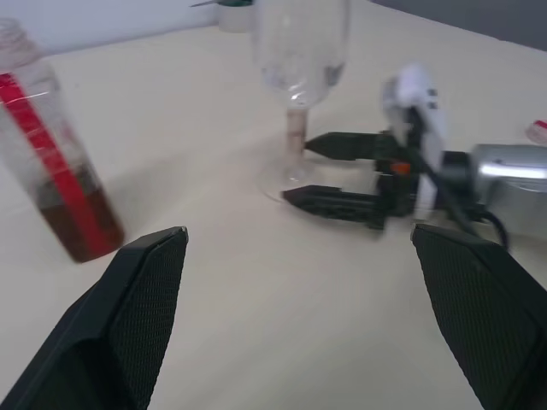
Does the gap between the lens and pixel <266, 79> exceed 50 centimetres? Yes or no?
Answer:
no
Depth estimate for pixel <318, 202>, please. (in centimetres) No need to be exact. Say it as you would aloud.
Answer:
twenty-six centimetres
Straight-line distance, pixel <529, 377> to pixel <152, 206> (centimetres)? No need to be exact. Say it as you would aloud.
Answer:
twenty-eight centimetres
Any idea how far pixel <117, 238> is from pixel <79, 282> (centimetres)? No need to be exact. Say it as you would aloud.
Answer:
four centimetres
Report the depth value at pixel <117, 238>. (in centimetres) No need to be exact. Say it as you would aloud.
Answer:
twenty-six centimetres
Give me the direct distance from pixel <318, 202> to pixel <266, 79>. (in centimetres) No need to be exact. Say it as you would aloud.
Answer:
ten centimetres
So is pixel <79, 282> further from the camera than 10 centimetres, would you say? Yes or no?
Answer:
yes
